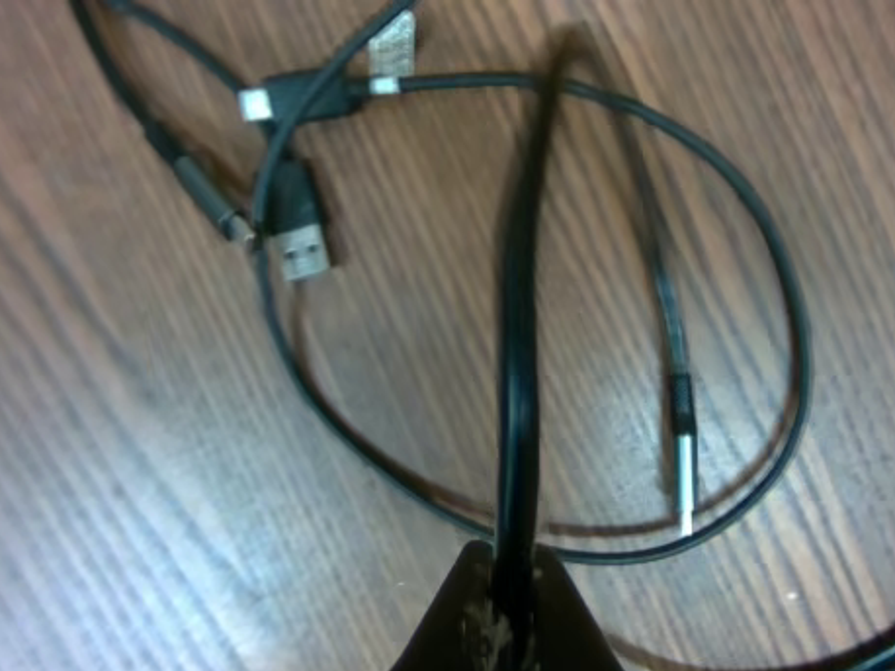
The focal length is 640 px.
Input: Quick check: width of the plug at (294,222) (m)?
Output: About 0.014 metres, judging by the image.
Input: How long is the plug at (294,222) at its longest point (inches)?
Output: Roughly 1.3 inches at its longest.
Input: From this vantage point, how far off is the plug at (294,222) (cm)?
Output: The depth is 16.7 centimetres.
